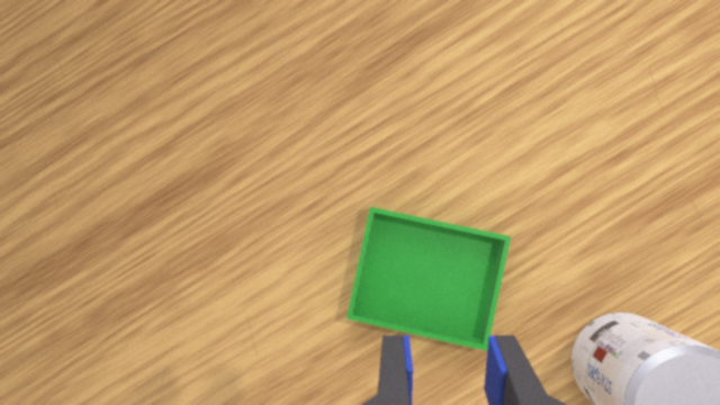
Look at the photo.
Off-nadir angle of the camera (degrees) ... 5 deg
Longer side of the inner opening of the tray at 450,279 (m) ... 0.099 m
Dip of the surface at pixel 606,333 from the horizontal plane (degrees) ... 90 deg
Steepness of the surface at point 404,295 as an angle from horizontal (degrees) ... 0 deg
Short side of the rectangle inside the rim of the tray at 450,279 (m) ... 0.079 m
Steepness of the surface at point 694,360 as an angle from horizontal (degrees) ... 0 deg
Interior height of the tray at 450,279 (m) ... 0.019 m
